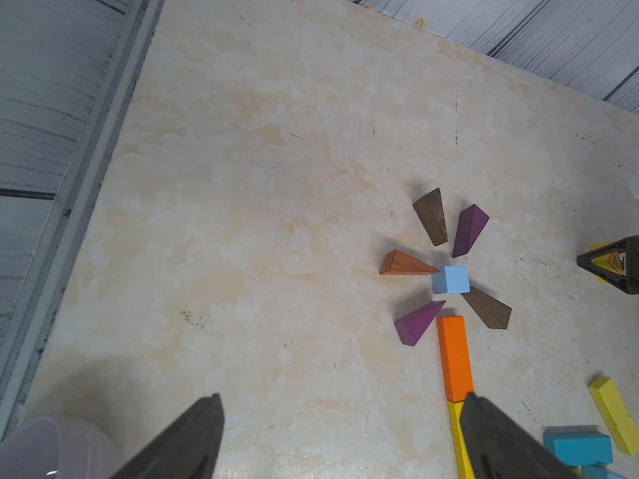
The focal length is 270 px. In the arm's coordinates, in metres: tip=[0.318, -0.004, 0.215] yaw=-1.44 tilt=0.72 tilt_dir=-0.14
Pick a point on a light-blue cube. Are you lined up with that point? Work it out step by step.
Light-blue cube: pixel (451, 280)
Spot straight below the gripper: (292, 346)
Offset right in the picture ≈ 0.178 m
Offset up in the picture ≈ 0.066 m
Picture right, in the arm's axes = (cos(yaw), sin(yaw)) = (cos(-1.44), sin(-1.44)) = (0.130, -0.991)
Picture up, in the arm's axes = (-sin(yaw), cos(yaw)) = (0.991, 0.130)
Move = offset right * picture right + offset up * picture up = 0.178 * (0.130, -0.991) + 0.066 * (0.991, 0.130) = (0.089, -0.168) m
New position = tip + move = (0.318, -0.004) + (0.089, -0.168) = (0.407, -0.172) m
Length of the move = sqrt(0.089^2 + (-0.168)^2) = 0.190 m
Lined up (within 0.02 m)? 0.190 >= 0.02, so no
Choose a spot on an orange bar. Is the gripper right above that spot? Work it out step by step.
Orange bar: pixel (454, 350)
Spot straight below the gripper: (292, 346)
Offset right in the picture ≈ 0.186 m
Offset up in the picture ≈ -0.007 m
Picture right, in the arm's axes = (cos(yaw), sin(yaw)) = (cos(-1.44), sin(-1.44)) = (0.130, -0.991)
Picture up, in the arm's axes = (-sin(yaw), cos(yaw)) = (0.991, 0.130)
Move = offset right * picture right + offset up * picture up = 0.186 * (0.130, -0.991) + (-0.007) * (0.991, 0.130) = (0.017, -0.185) m
New position = tip + move = (0.318, -0.004) + (0.017, -0.185) = (0.335, -0.189) m
Length of the move = sqrt(0.017^2 + (-0.185)^2) = 0.186 m
Lined up (within 0.02 m)? 0.186 >= 0.02, so no
